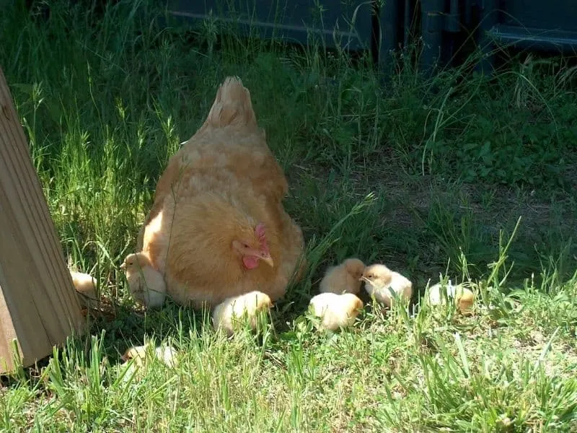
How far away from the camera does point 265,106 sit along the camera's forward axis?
5012 millimetres

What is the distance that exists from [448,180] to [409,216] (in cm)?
49

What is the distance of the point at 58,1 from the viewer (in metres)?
5.97

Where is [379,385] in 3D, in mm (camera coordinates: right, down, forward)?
(351, 653, 2998)

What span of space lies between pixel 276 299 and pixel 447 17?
8.37ft

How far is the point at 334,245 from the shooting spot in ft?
13.0

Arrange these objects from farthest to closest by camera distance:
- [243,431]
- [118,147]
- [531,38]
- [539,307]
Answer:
[531,38]
[118,147]
[539,307]
[243,431]

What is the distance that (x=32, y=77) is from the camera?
509cm

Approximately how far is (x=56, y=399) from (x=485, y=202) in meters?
2.63

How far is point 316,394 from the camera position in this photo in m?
2.91

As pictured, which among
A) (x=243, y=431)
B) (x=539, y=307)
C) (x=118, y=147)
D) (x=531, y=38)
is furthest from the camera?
(x=531, y=38)

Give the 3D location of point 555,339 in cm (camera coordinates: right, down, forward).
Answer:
(110, 51, 319)

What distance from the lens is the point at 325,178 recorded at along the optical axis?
4746 millimetres

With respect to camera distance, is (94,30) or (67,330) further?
(94,30)

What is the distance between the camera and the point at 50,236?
3.10m

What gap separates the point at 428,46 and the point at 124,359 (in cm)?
308

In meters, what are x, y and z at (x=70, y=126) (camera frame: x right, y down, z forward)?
(-1.15, -0.47, 4.07)

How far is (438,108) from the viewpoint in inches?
197

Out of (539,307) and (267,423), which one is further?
(539,307)

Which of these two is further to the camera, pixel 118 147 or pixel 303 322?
pixel 118 147

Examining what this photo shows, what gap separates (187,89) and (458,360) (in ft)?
10.5

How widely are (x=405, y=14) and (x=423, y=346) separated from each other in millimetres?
2827

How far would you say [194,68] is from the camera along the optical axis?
19.0 ft
